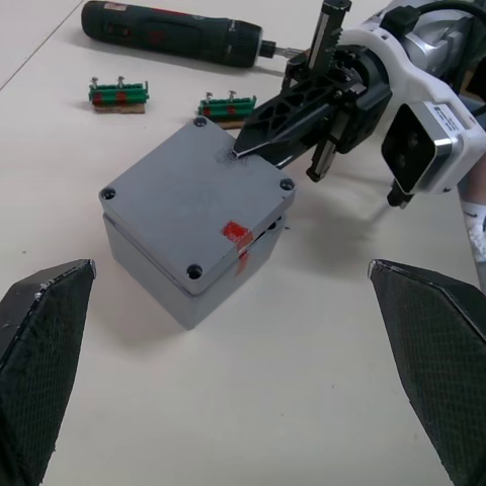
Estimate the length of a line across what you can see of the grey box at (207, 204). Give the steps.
Actual span ≈ 9.7 cm
Edges: (131, 275), (259, 157)
Apparent span = sqrt((259 - 131)^2 + (275 - 157)^2) = 174 px
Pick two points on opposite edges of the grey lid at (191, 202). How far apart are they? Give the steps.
Actual span ≈ 6.8 cm
Edges: (142, 252), (236, 158)
Apparent span = sqrt((236 - 142)^2 + (252 - 158)^2) = 133 px
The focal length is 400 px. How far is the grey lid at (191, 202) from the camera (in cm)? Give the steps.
Depth = focal length * actual span / apparent span = 400 * 6.8 / 133 = 20.5 cm
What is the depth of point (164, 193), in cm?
19.8
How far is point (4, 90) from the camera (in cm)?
34.5
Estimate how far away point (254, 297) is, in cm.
24.3
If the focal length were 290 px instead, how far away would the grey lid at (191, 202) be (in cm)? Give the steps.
Depth = focal length * actual span / apparent span = 290 * 6.8 / 133 = 14.8 cm
